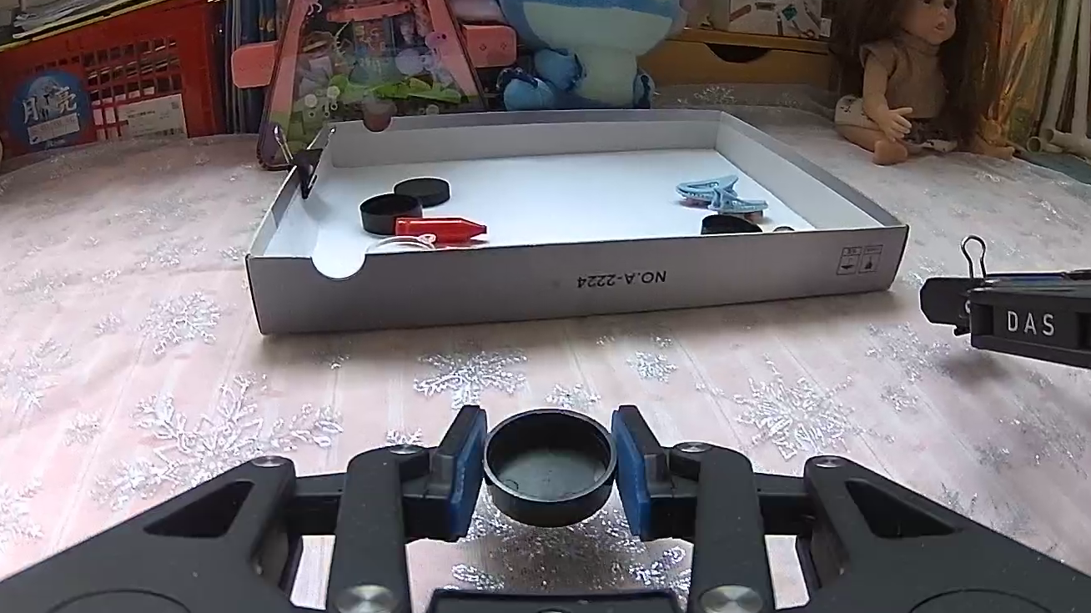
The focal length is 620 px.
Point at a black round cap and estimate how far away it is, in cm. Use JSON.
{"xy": [379, 213], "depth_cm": 31.7}
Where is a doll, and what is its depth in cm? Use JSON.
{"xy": [912, 22], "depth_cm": 49.8}
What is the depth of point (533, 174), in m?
0.407
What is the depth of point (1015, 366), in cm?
22.6
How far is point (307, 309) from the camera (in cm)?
22.7
